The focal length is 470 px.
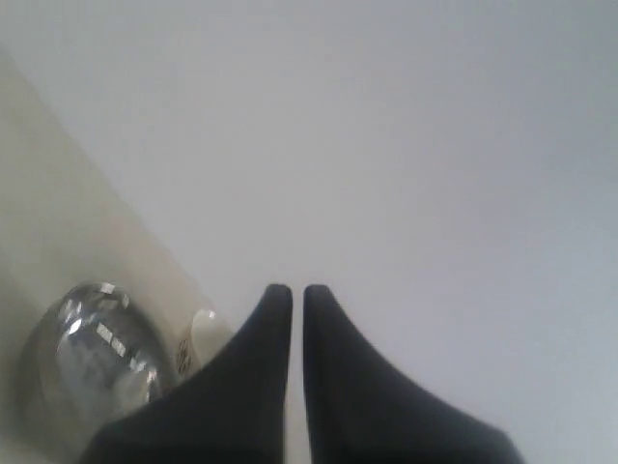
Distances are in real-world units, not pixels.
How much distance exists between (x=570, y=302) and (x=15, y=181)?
27.81 inches

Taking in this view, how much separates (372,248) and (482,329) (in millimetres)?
207

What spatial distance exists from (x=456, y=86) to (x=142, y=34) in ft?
1.278

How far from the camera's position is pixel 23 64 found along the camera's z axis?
0.601 metres

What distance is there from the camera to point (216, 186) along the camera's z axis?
0.660m

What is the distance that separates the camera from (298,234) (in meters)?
0.677

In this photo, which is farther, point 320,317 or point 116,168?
point 116,168

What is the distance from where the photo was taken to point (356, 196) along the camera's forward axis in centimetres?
64.8

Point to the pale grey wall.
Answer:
(435, 145)

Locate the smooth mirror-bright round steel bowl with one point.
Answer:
(92,338)

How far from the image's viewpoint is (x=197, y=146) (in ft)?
2.102

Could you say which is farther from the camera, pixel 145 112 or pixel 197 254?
pixel 197 254

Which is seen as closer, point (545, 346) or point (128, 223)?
point (128, 223)

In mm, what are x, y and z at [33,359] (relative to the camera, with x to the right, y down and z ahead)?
(-204, 110, 357)

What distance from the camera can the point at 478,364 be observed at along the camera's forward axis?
727 mm

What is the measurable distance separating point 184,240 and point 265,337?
628 millimetres

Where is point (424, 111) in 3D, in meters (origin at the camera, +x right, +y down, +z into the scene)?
(0.147, -0.124, 0.597)

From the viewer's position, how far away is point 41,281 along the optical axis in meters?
0.437

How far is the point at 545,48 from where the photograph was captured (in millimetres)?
560
